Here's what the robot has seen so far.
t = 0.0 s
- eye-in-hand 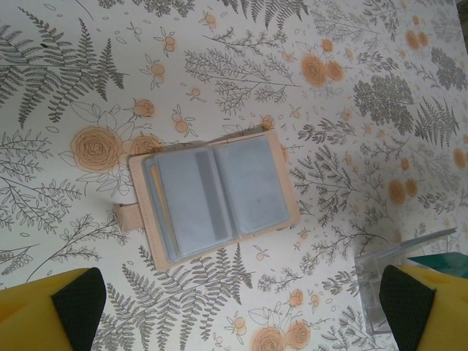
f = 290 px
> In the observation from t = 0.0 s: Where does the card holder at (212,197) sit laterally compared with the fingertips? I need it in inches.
left: 1.0 inches
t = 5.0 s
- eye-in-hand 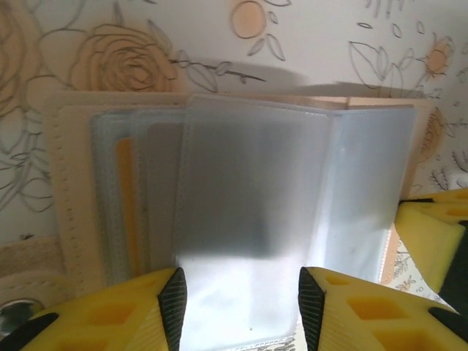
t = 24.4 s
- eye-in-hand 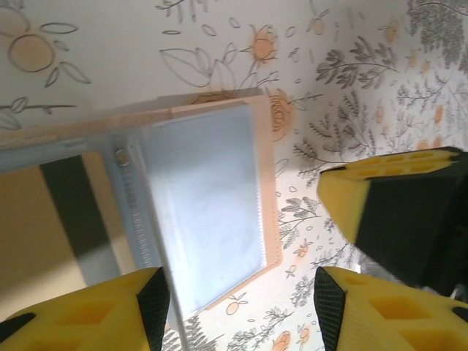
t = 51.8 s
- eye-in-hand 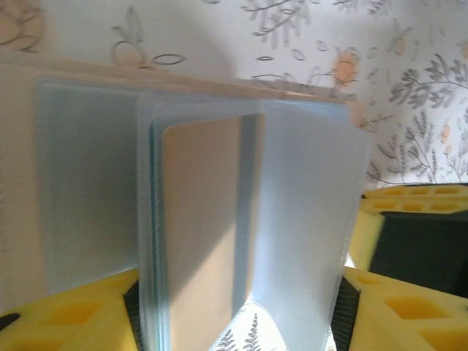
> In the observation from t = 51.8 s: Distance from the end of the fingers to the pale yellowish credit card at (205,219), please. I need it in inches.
0.9 inches
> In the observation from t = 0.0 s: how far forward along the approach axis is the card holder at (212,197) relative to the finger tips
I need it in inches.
6.6 inches
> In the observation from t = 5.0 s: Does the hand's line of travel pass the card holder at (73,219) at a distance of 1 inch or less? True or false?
false
